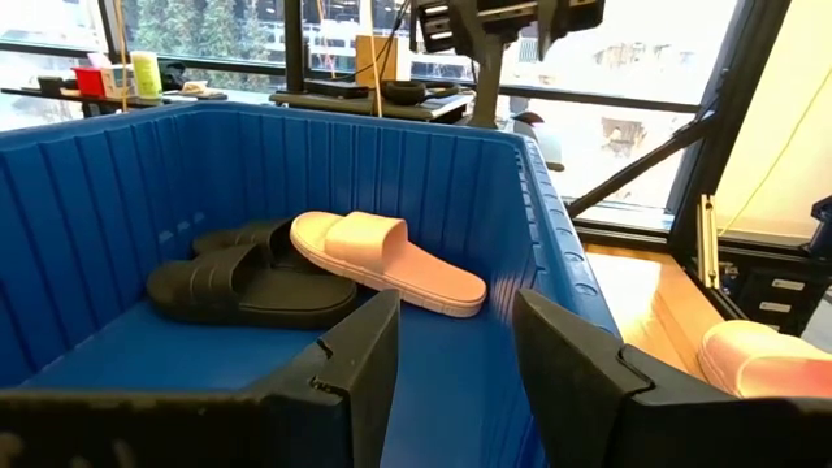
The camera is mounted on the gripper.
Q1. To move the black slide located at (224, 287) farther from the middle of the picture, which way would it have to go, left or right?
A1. Left

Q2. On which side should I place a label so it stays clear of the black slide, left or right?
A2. Right

